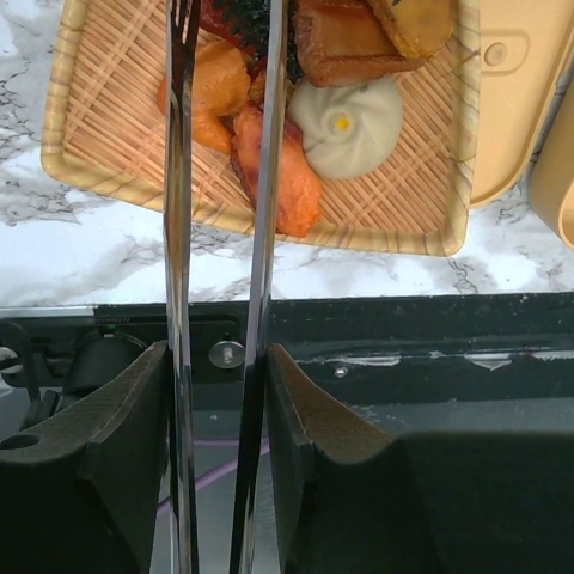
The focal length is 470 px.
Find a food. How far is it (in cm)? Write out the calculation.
Pixel: (350, 126)
Edge pixels: (303, 130), (401, 127)
Size in pixels = √((401 - 303)² + (130 - 127)²) = 98 px
True size ≈ 5.0 cm
Depth = focal length × true size / size in pixels = 470 × 5.0 / 98 = 24.0 cm
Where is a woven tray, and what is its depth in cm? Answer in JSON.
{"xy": [104, 122], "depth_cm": 24.7}
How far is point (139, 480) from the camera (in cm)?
9.8
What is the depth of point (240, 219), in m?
0.273
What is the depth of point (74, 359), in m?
0.339
